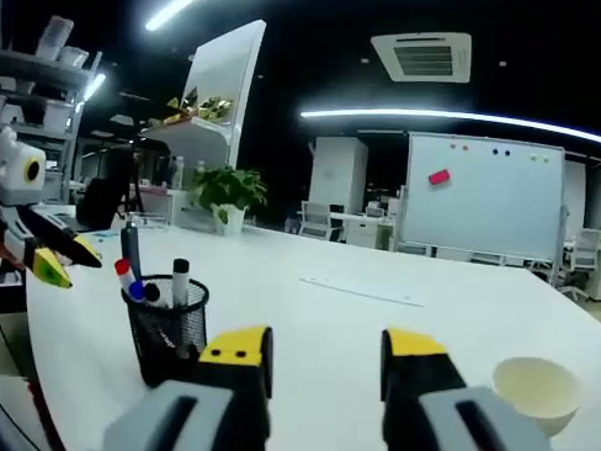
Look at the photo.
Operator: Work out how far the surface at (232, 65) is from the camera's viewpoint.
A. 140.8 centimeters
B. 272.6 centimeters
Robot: A
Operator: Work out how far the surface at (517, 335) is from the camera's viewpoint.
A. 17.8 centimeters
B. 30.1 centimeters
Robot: B
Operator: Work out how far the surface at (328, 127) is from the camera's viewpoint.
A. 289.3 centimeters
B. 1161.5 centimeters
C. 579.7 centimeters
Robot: C
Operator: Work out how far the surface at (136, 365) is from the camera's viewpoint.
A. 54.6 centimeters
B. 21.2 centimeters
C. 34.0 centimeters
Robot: B
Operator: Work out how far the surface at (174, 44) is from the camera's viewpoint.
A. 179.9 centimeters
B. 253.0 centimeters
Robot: B
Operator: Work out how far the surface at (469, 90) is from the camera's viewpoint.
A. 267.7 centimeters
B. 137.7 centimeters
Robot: A
